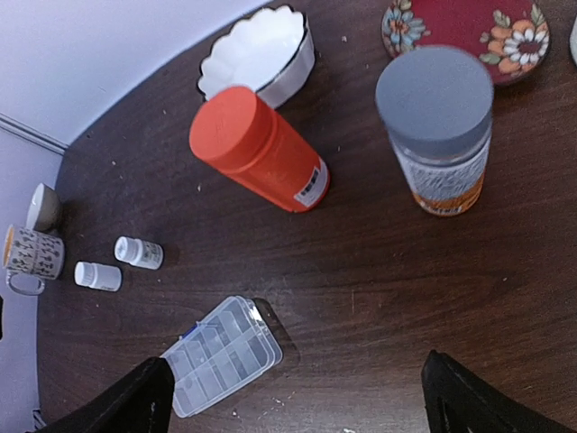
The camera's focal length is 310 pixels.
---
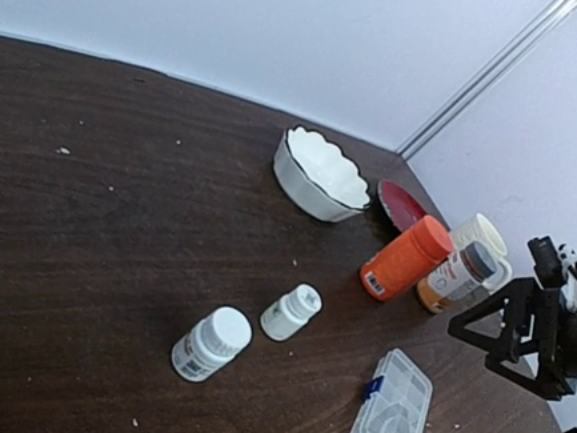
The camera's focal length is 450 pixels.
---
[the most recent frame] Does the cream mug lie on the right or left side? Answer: right
